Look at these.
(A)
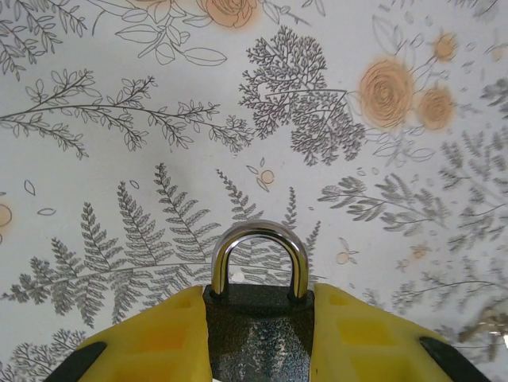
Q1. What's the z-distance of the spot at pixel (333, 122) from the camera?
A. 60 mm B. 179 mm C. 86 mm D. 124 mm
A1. B.

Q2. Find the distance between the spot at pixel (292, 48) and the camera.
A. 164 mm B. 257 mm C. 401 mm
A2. A.

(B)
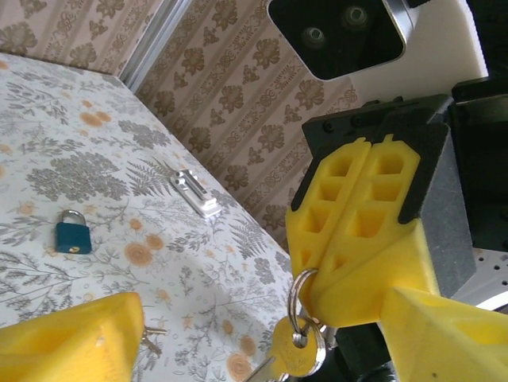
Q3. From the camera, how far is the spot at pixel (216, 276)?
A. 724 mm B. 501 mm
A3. B.

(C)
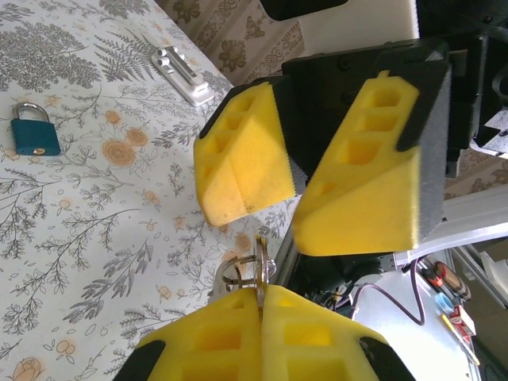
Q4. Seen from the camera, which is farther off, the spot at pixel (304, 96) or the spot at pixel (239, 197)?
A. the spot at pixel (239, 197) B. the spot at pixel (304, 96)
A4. B.

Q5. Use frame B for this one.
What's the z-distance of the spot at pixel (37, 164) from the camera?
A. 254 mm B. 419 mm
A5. B.

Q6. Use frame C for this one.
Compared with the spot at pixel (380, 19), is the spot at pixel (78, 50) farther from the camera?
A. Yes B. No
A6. A.

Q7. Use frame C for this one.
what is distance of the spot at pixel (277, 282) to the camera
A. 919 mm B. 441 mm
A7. B.

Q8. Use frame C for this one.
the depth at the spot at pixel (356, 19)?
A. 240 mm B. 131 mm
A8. B.

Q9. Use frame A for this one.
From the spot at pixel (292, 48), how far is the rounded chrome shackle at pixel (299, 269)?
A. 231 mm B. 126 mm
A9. B.

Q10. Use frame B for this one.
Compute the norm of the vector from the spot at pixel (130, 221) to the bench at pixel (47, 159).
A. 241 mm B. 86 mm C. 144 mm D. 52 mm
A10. C.

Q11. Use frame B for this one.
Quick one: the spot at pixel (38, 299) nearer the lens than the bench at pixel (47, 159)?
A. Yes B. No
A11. A.

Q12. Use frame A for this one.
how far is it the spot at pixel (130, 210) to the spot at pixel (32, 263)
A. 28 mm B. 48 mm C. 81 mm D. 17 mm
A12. B.

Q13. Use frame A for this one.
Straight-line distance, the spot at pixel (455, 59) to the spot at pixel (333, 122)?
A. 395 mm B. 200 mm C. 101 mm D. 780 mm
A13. C.

